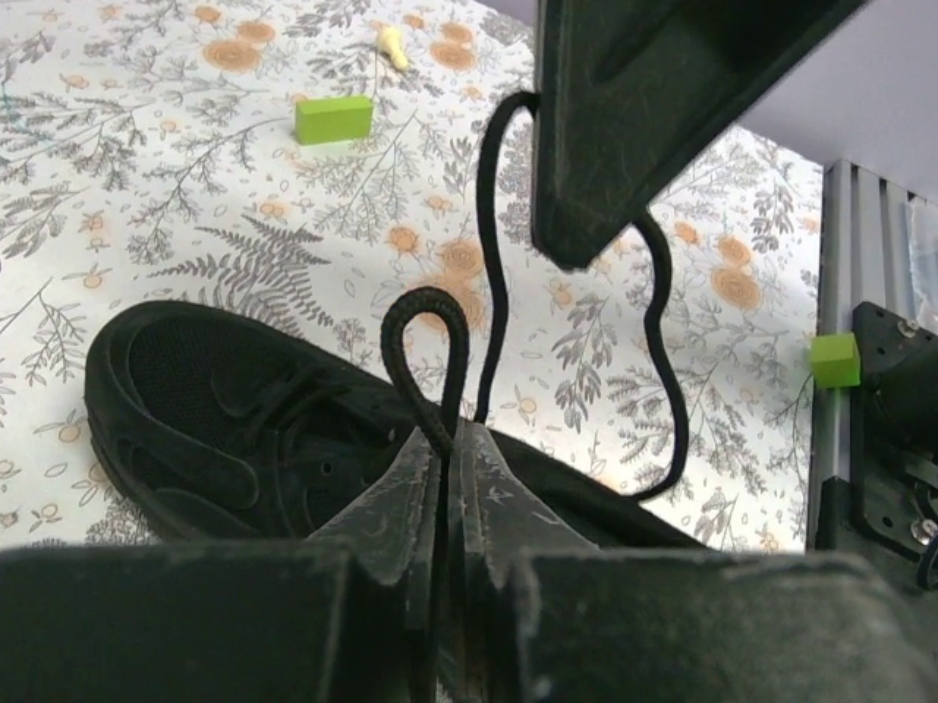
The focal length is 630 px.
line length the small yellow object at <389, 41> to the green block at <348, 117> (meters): 0.129
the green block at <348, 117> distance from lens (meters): 0.424
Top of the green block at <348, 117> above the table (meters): 0.024
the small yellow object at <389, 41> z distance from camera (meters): 0.509
